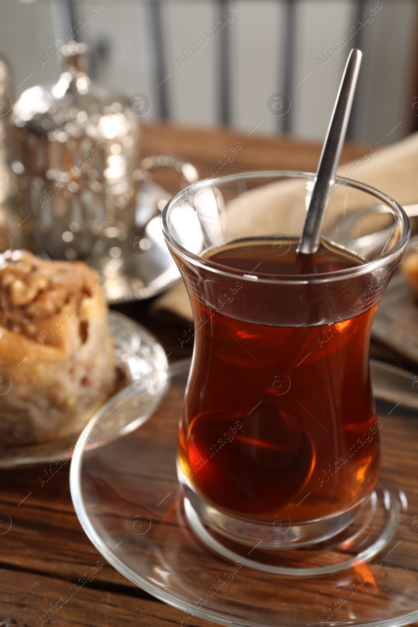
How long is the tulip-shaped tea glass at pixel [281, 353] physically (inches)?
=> 3.7
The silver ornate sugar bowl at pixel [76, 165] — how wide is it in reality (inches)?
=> 2.1
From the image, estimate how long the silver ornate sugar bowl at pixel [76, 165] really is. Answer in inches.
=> 3.6
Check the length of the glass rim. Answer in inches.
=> 2.3
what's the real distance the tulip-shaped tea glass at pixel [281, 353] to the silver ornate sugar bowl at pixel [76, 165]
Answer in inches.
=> 7.5
